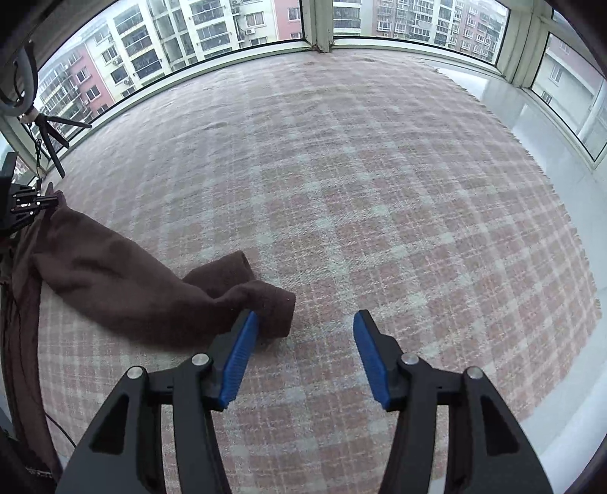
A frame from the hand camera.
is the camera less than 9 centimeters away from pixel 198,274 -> no
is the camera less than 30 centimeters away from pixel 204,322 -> yes
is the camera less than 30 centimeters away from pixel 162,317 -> yes
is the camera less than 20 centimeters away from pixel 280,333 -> yes
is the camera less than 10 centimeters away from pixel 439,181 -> no
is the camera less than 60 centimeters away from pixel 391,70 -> yes
